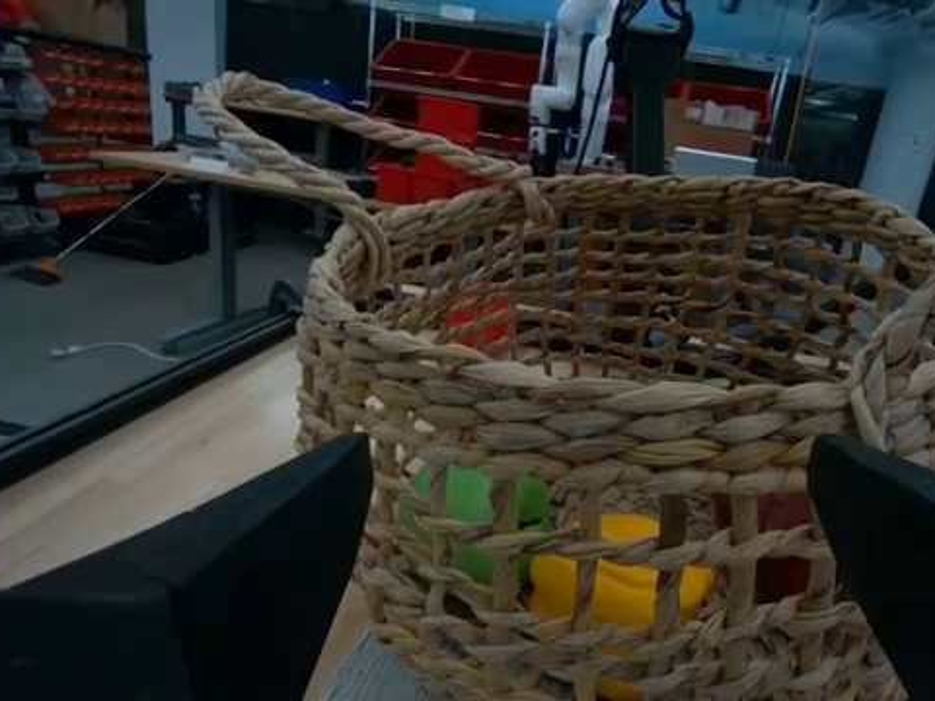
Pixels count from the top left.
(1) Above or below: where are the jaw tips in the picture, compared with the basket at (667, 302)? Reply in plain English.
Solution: In the picture, the jaw tips are below the basket at (667, 302).
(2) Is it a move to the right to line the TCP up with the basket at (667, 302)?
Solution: yes
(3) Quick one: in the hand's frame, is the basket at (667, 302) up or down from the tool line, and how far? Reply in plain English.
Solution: The up/down move of the end effector in its own frame that lines it up with the basket at (667, 302) is 4.8 cm down.
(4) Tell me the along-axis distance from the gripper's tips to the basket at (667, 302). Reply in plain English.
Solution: Ignoring sideways offset, the basket at (667, 302) is ahead of the fingertips along the gripper's pointing direction by 28.5 cm.
